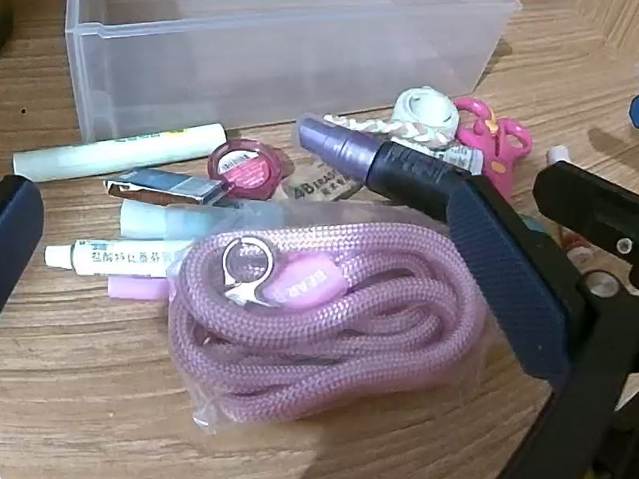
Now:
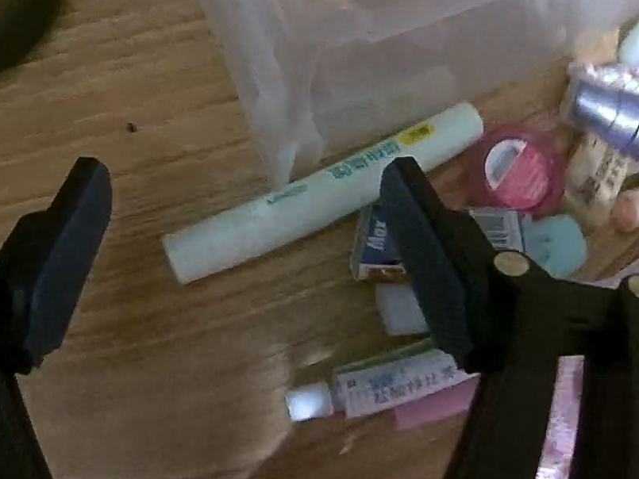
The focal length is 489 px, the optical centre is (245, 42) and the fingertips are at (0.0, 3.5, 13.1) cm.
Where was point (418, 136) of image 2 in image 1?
[176, 133]
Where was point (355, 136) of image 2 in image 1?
[140, 129]
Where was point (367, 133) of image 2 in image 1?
[149, 131]
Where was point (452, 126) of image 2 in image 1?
[202, 133]
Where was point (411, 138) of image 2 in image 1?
[171, 134]
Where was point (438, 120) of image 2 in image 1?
[195, 128]
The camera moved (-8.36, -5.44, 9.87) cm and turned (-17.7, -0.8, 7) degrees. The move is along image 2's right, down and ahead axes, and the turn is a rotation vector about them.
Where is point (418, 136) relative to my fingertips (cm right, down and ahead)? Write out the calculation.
Match in image 1: (176, 133)
Lens distortion: small
With the camera's turn undone = (176, 133) rotated by (17.7, 0.8, -7) degrees = (186, -12)
Disparity in x = 186 - 418 = -232 px
Pixels from centre = 186 - 245 = -59 px
Depth = (focal length * move right - pixels from centre * move ahead) / disparity = (489 * (-8.36) - (-59) * 9.87) / (-232) = (-4088.04 - (-582.33)) / (-232) = -3505.71 / (-232) = 15.1 cm
Right of the camera: about 5.7 cm
Down from the camera: about 3.1 cm
Offset = (right, down, depth) - fingertips = (5.7, 3.1, 15.1) - (0.0, 3.5, 13.1) = (5.7, -0.4, 2.0) cm
Between the fingers? no
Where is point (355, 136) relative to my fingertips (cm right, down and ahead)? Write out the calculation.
Match in image 1: (140, 129)
Lens distortion: small
With the camera's turn undone = (140, 129) rotated by (17.7, 0.8, -7) degrees = (150, -11)
Disparity in x = 150 - 355 = -205 px
Pixels from centre = 150 - 245 = -95 px
Depth = (focal length * move right - pixels from centre * move ahead) / disparity = (489 * (-8.36) - (-95) * 9.87) / (-205) = (-4088.04 - (-937.65)) / (-205) = -3150.39 / (-205) = 15.4 cm
Right of the camera = (x - centre x) * depth / focal length = (355 - 245) * 15.4 / 489 = 3.5 cm
Down from the camera = (y - centre y) * depth / focal length = (136 - 42) * 15.4 / 489 = 3.0 cm
Offset = (right, down, depth) - fingertips = (3.5, 3.0, 15.4) - (0.0, 3.5, 13.1) = (3.5, -0.5, 2.3) cm
Between the fingers? no
